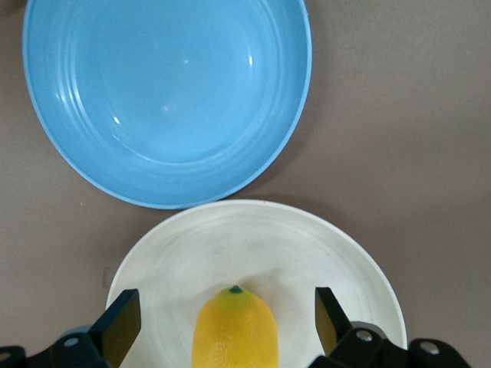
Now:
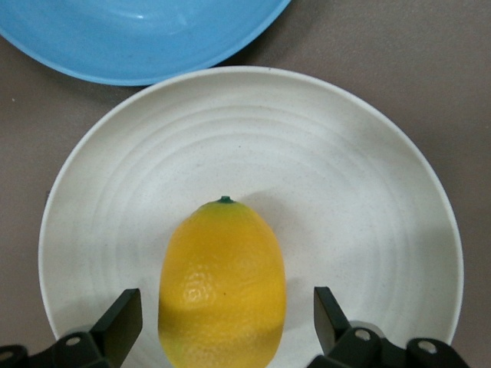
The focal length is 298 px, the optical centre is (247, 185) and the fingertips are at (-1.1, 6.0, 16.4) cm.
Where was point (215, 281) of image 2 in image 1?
[229, 354]
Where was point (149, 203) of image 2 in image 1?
[181, 278]
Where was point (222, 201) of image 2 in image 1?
[234, 291]
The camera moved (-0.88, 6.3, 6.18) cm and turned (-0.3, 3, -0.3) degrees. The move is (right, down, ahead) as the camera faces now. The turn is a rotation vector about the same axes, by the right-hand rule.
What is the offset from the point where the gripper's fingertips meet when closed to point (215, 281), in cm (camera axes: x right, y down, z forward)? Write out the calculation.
Match in image 1: (229, 354)
Lens distortion: small
With the camera's turn undone = (229, 354) rotated by (0.3, -3, 0.3) degrees = (212, 353)
Parallax in y = 353 - 281 = 72 px
Pixels from centre = 353 - 185 = 168 px
Depth = (focal length · move down - pixels from centre · move ahead) / parallax = (298 · 6.3 - 168 · 6.18) / 72 = (1877.4 - 1038.24) / 72 = 839.16 / 72 = 11.7 cm
Right of the camera = (x - centre x) · depth / focal length = (215 - 247) · 11.7 / 298 = -1.3 cm
Down from the camera = (y - centre y) · depth / focal length = (281 - 185) · 11.7 / 298 = 3.8 cm
Offset = (right, down, depth) - fingertips = (-1.3, 3.8, 11.7) - (-1.1, 6.0, 16.4) = (-0.2, -2.2, -4.7) cm
Would the fingertips close on that exact spot? no
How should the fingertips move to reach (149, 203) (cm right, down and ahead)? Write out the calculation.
Match in image 1: (181, 278)
Lens distortion: small
With the camera's turn undone = (181, 278) rotated by (0.3, -3, 0.3) degrees = (164, 277)
Parallax in y = 277 - 203 = 74 px
Pixels from centre = 277 - 185 = 92 px
Depth = (focal length · move down - pixels from centre · move ahead) / parallax = (298 · 6.3 - 92 · 6.18) / 74 = (1877.4 - 568.56) / 74 = 1308.84 / 74 = 17.7 cm
Right of the camera = (x - centre x) · depth / focal length = (149 - 247) · 17.7 / 298 = -5.8 cm
Down from the camera = (y - centre y) · depth / focal length = (203 - 185) · 17.7 / 298 = 1.1 cm
Offset = (right, down, depth) - fingertips = (-5.8, 1.1, 17.7) - (-1.1, 6.0, 16.4) = (-4.7, -4.9, 1.3) cm
Would the fingertips close on that exact spot? no
